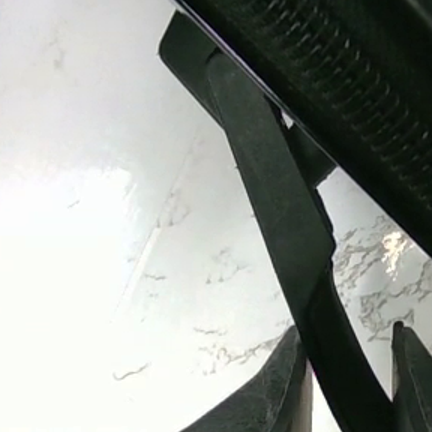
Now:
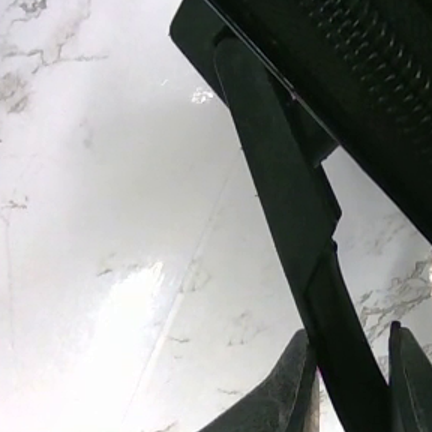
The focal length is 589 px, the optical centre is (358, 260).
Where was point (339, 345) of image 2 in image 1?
moved
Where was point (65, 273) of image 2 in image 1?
[31, 204]
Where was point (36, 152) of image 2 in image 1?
[0, 71]
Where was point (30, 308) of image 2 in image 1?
out of view
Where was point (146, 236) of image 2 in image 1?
[120, 166]
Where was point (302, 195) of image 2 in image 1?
moved
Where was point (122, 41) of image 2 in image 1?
out of view
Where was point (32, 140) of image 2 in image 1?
out of view
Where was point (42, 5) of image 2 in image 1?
out of view
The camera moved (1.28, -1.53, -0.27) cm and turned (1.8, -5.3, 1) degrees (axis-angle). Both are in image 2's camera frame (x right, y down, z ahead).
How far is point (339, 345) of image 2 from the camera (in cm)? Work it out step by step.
Match in image 1: it moved, so can't triangulate
Depth ≈ 12.6 cm
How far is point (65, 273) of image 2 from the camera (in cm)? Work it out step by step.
Match in image 1: (31, 204)
Lens distortion: small
With the camera's turn undone = (31, 204) rotated by (-1.8, 5.3, -1) degrees = (99, 230)
Parallax in y = 230 − 273 = -43 px
Pixels from centre = 230 − 260 = -30 px
Depth = (focal length × move down − pixels from centre × move ahead) ÷ parallax = (589 × (-1.53) − (-30) × (-0.27)) ÷ (-43) = (-901.17 − 8.1) ÷ (-43) = -909.27 ÷ (-43) = 21.1 cm
